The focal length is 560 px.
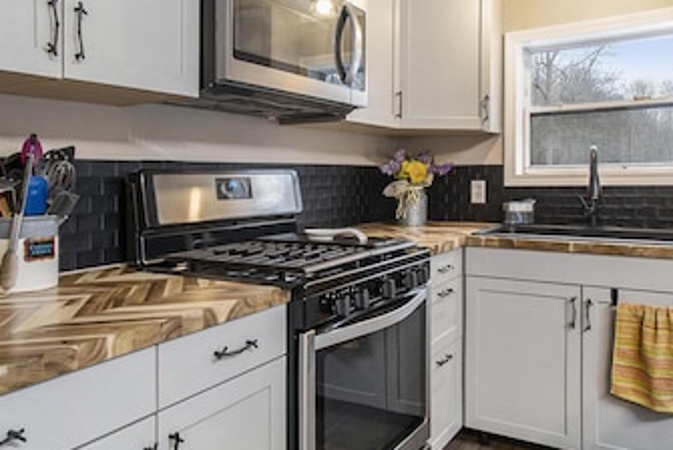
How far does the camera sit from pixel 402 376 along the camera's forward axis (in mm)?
1881

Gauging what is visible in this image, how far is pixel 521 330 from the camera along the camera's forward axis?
2.37m

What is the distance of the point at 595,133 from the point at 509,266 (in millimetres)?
1005

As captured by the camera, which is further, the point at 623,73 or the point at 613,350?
the point at 623,73

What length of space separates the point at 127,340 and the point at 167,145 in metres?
0.97

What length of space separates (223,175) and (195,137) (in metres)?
0.16

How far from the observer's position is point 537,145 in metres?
3.00

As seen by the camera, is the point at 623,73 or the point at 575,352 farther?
the point at 623,73

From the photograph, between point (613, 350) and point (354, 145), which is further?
point (354, 145)

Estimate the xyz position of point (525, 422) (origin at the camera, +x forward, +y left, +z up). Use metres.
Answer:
(2.41, -0.77, -0.79)

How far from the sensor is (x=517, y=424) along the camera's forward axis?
2.43 metres

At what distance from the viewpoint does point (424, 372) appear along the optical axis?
80.7 inches

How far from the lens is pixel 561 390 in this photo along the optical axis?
7.61 feet

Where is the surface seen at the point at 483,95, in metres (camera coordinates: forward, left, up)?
(2.76, -0.73, 0.66)

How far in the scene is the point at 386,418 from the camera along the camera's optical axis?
1.80 meters

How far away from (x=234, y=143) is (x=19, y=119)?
30.9 inches

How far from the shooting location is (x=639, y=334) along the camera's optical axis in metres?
2.12

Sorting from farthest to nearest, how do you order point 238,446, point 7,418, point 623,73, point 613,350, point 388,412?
point 623,73, point 613,350, point 388,412, point 238,446, point 7,418

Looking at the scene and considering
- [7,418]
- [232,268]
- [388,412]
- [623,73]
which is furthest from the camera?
[623,73]

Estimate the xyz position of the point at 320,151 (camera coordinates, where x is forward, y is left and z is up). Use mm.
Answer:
(2615, 74, 353)

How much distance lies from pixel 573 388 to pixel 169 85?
6.19 feet

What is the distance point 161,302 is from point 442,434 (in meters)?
1.51

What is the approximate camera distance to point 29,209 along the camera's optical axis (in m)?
1.34
